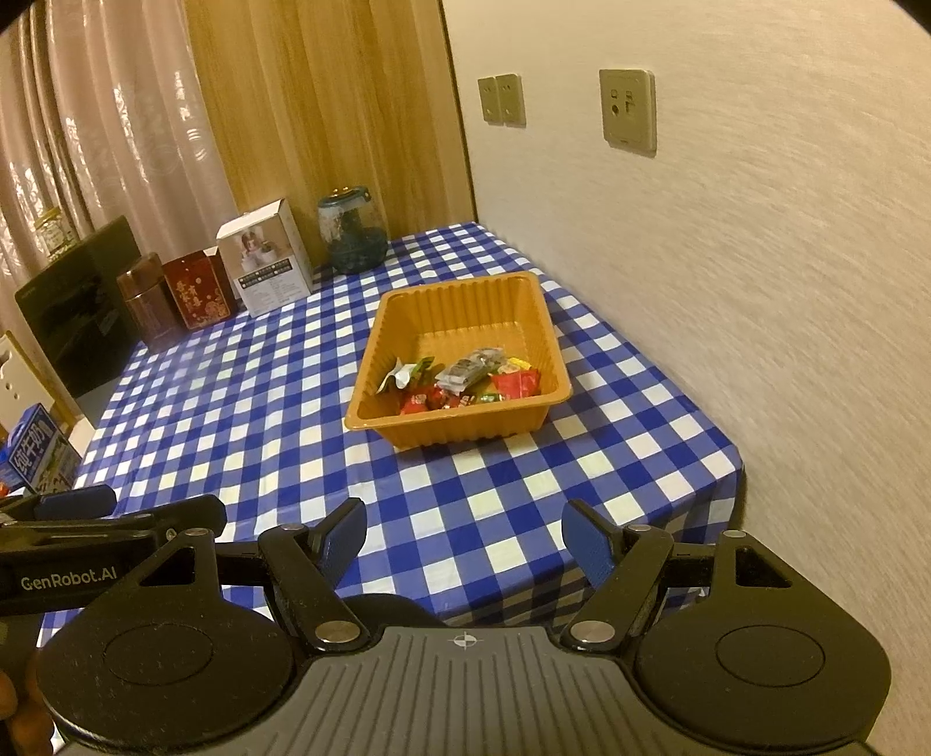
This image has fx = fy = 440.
Estimate the distance from the camera to the white box near x=263, y=253. (Unit: centimetres) Round it. Digits only.
=> 71
40 cm of clearance, enough for the orange plastic tray? Answer yes or no.
=> Yes.
How far away does the orange plastic tray sit from the point where this was shot (centimetres)? Round it. Digits only.
=> 60
